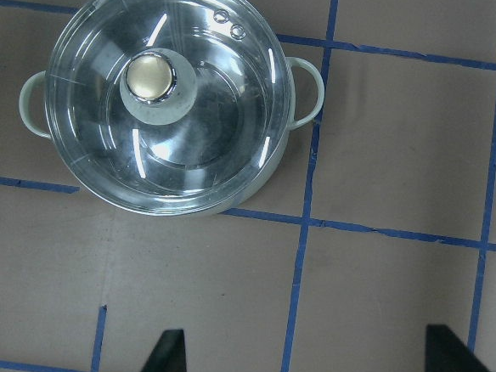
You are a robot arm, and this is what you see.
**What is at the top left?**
It is a round metal pot with two handles and a lid on top.

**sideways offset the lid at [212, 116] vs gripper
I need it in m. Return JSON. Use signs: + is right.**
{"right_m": -0.087}

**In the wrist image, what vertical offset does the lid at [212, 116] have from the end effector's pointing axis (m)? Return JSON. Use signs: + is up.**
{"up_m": 0.114}

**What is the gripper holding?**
The gripper isn't holding anything.

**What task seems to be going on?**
Possibly handling a covered pot

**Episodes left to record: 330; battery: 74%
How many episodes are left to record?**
There are 330 episodes left to record.

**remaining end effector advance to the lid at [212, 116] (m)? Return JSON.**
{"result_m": 0.336}

